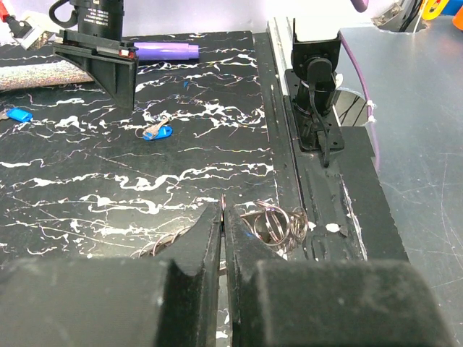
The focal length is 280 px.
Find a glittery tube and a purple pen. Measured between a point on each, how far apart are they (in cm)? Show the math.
Glittery tube: at (53, 74), depth ≈ 52.7 cm
Purple pen: at (150, 50), depth ≈ 56.3 cm
Offset across the image ≈ 18.2 cm
Depth offset = 56.3 - 52.7 = 3.6 cm
Straight-line distance = √(offset across the image² + depth offset²) = √(18.2² + 3.6²) = 18.6 cm
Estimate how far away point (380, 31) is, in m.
0.630
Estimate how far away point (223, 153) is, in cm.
45.4
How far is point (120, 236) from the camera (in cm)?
38.3
